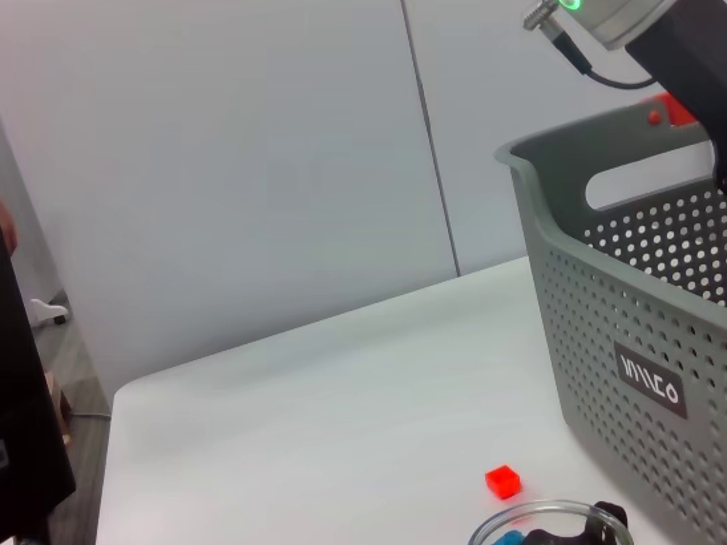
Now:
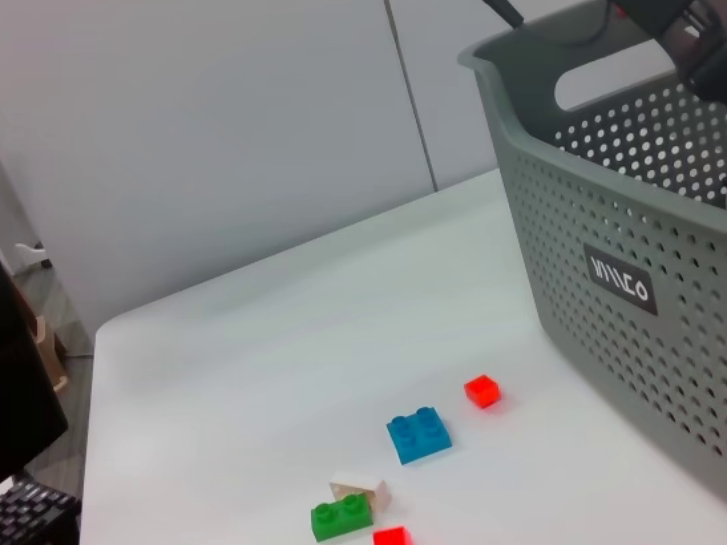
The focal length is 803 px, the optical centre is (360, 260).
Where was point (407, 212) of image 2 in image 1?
[429, 294]
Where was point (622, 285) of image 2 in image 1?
[652, 386]
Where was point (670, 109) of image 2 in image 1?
[697, 215]
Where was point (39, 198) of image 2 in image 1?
[72, 259]
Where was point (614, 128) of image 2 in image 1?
[642, 229]
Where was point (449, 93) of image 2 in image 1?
[477, 182]
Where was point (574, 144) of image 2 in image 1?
[602, 242]
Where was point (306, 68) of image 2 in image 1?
[340, 150]
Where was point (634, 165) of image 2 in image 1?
[660, 266]
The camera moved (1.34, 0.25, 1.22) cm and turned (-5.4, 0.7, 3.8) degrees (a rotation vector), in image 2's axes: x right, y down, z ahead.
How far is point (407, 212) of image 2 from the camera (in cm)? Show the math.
Match in image 1: (429, 294)
Lens distortion: small
With the camera's turn undone = (429, 294) rotated by (5.4, -0.7, -3.8) degrees = (419, 214)
Parallax in x = 419 - 407 = 12 px
Pixels from centre = 419 - 360 = 59 px
Depth = (focal length · move right - pixels from centre · move ahead) / parallax = (803 · 1.34 - 59 · 1.22) / 12 = (1076.02 - 71.98) / 12 = 1004.04 / 12 = 83.7 cm
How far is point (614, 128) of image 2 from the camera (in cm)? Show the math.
Match in image 1: (642, 229)
Lens distortion: small
With the camera's turn undone = (642, 229) rotated by (5.4, -0.7, -3.8) degrees = (628, 135)
Parallax in x = 628 - 614 = 14 px
Pixels from centre = 628 - 360 = 268 px
Depth = (focal length · move right - pixels from centre · move ahead) / parallax = (803 · 1.34 - 268 · 1.22) / 14 = (1076.02 - 326.96) / 14 = 749.06 / 14 = 53.5 cm
